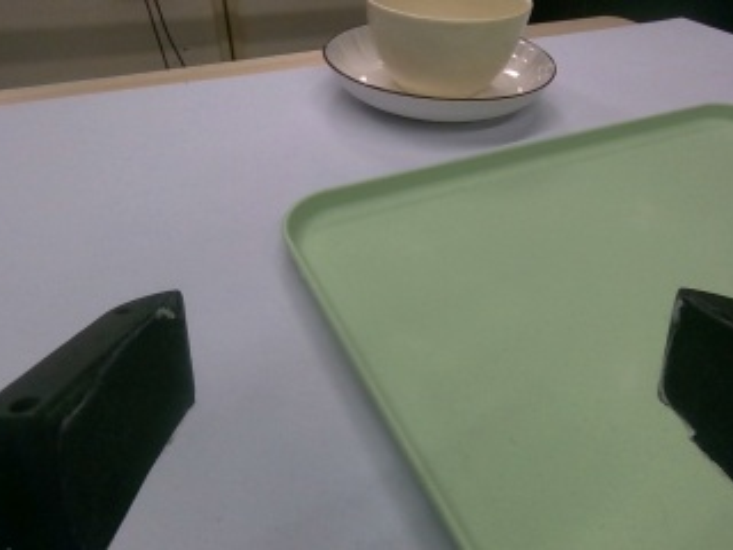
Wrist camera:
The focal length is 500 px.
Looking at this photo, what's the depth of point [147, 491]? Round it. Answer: 16 cm
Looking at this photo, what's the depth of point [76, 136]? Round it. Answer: 34 cm
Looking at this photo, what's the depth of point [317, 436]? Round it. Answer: 18 cm
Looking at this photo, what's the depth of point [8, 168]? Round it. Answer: 31 cm
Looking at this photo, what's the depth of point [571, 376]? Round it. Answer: 20 cm
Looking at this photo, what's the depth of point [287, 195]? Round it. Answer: 30 cm
